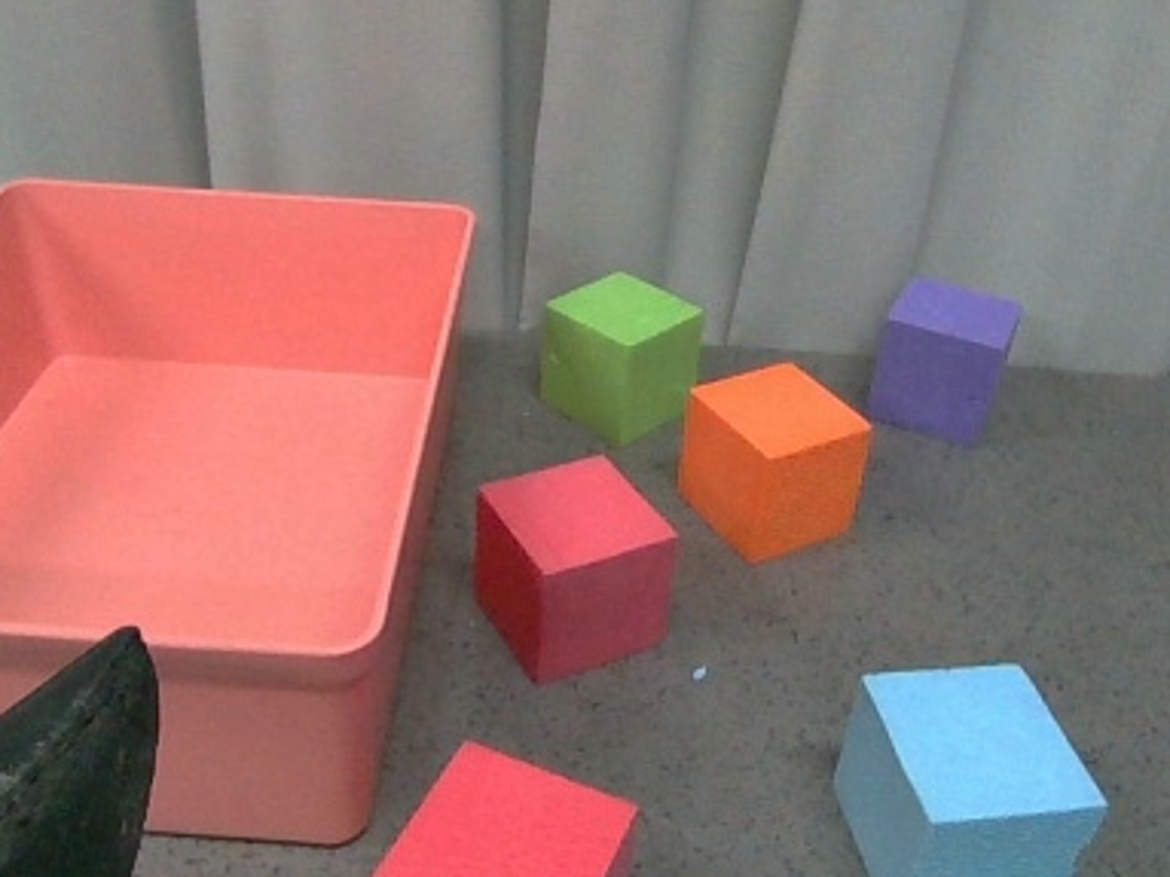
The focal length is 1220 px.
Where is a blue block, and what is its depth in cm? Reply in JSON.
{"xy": [969, 802], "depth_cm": 37.9}
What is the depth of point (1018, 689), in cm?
41.9
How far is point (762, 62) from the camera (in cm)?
67.3
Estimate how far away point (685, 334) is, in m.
0.642
